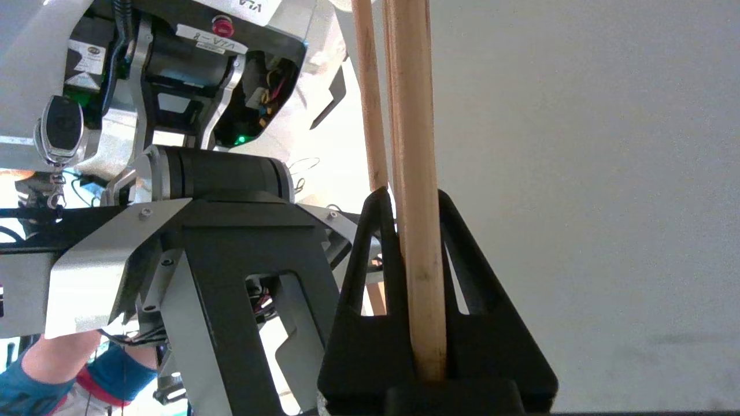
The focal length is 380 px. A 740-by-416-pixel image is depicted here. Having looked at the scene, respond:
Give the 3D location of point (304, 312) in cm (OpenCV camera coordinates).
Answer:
(-7.0, 10.7, 41.2)

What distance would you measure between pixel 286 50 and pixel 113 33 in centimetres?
24.4

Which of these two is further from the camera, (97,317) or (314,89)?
(314,89)

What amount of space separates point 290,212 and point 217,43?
0.979 ft

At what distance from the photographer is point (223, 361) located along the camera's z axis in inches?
12.52

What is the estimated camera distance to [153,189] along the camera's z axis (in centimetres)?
43.1

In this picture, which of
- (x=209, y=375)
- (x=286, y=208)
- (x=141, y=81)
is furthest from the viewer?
(x=141, y=81)

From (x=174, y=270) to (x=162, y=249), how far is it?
1.39 inches

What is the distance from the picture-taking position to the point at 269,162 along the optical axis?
53.4 cm

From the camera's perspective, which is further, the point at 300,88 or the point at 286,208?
the point at 300,88

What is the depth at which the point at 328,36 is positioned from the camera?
23.65 inches

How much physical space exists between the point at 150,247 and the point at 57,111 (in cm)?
14.5

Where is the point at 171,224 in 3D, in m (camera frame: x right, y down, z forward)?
(-0.194, 0.010, 0.371)

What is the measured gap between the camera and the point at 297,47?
0.611 m

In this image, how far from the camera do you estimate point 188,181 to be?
44.3 centimetres

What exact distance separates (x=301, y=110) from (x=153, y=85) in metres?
0.258

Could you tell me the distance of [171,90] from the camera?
0.653 meters

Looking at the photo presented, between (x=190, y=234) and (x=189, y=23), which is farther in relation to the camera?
(x=189, y=23)

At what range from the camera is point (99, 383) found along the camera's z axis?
1.235m

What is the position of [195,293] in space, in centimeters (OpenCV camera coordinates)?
(-15.9, 7.3, 34.6)

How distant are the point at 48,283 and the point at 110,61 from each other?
43.1 centimetres

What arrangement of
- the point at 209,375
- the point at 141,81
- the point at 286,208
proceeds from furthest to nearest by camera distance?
the point at 141,81, the point at 286,208, the point at 209,375

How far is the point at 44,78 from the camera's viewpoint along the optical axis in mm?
535
